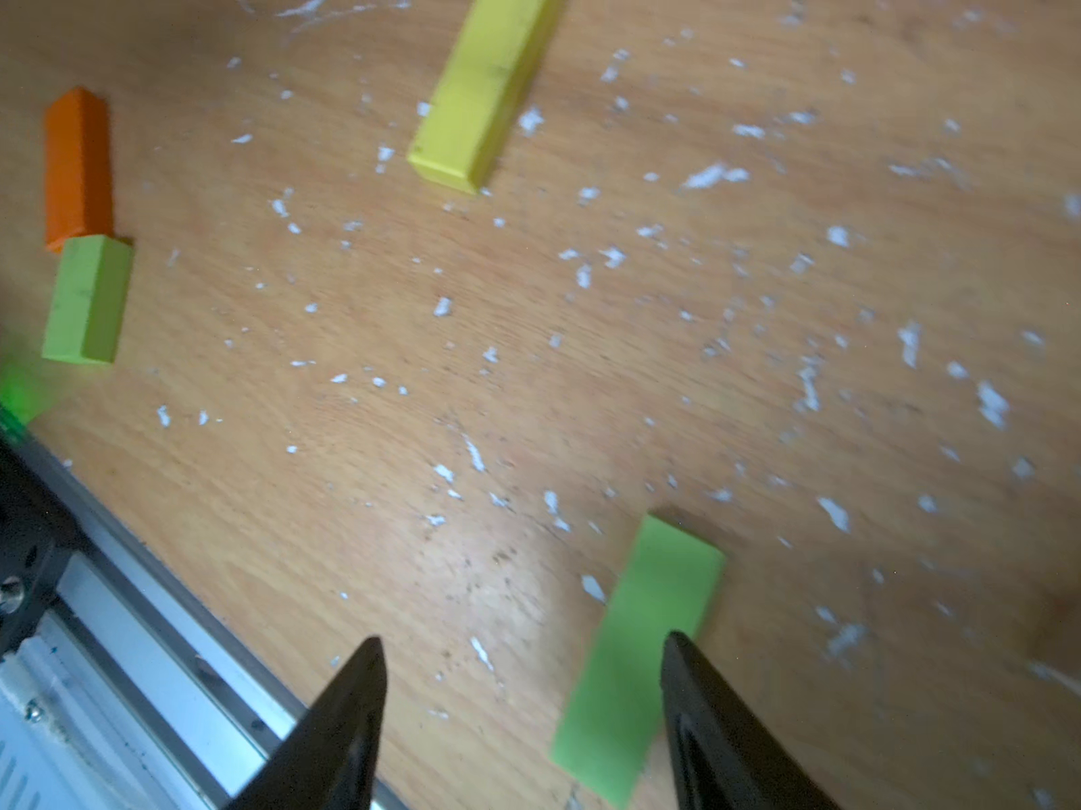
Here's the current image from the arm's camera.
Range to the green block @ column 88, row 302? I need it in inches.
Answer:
Maybe 8.9 inches.
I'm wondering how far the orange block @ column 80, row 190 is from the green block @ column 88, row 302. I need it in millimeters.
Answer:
Roughly 63 millimeters in a straight line.
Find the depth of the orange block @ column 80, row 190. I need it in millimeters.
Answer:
About 241 millimeters from the camera.
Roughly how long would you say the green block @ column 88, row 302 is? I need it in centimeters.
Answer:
About 6.1 centimeters.
